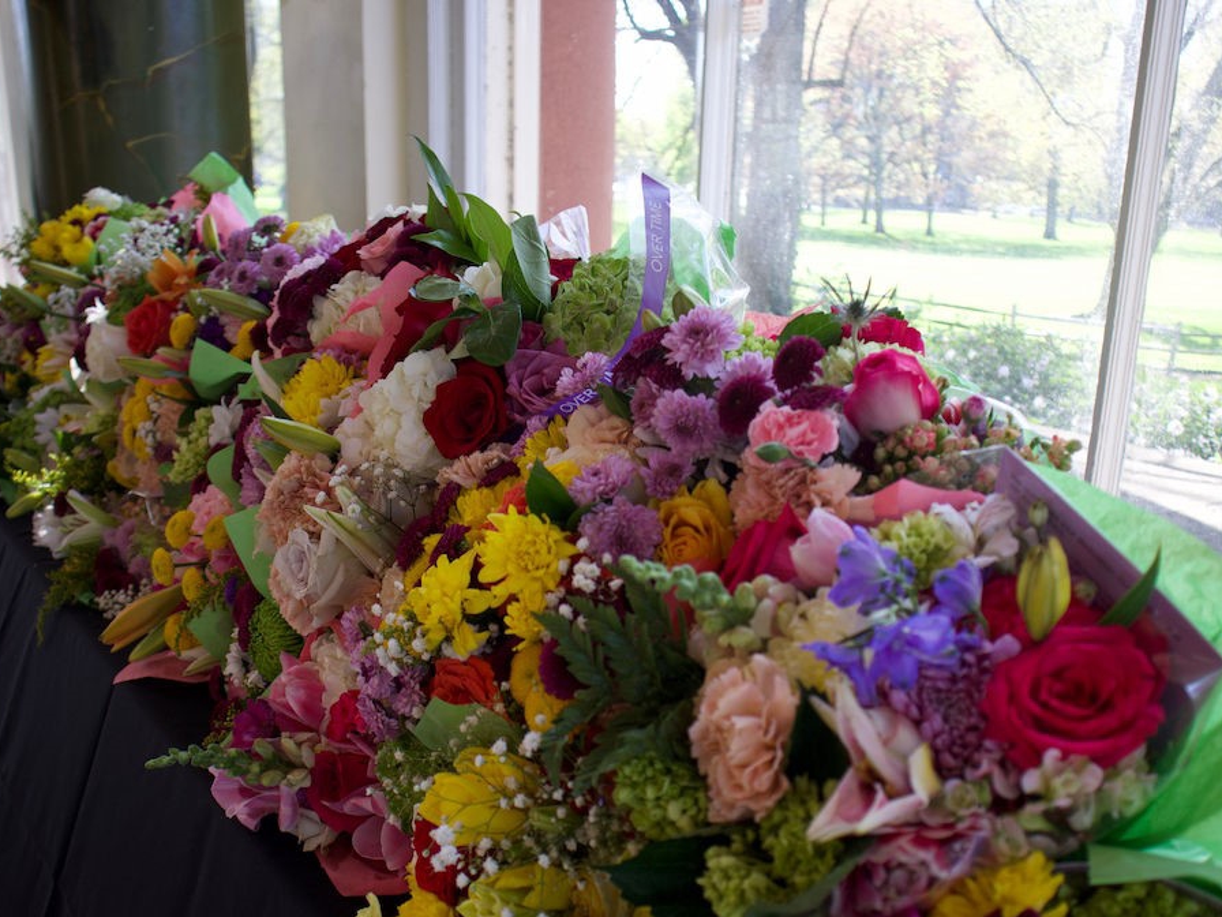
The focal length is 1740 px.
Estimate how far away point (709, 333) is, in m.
0.910
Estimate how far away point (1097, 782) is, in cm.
69.0
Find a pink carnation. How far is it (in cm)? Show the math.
Location: (743, 738)
Edges: (735, 820), (754, 655)
Span in pixels = sqrt((754 - 735)^2 + (820 - 655)^2) = 166 px
Actual span: about 7.1 cm
Depth = focal length * actual span / span in pixels = 1740 * 7.1 / 166 = 74.4 cm
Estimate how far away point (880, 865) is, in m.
0.710
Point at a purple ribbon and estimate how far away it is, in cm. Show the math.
Location: (649, 288)
Edges: (569, 415), (667, 187)
Span in pixels = sqrt((667 - 569)^2 + (415 - 187)^2) = 248 px
Actual span: about 14.8 cm
Depth = focal length * actual span / span in pixels = 1740 * 14.8 / 248 = 103.8 cm
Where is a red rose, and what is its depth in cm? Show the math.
Location: (1075, 696)
Edges: (985, 715), (1165, 678)
Span in pixels = sqrt((1165 - 985)^2 + (715 - 678)^2) = 184 px
Actual span: about 7.4 cm
Depth = focal length * actual span / span in pixels = 1740 * 7.4 / 184 = 70.0 cm
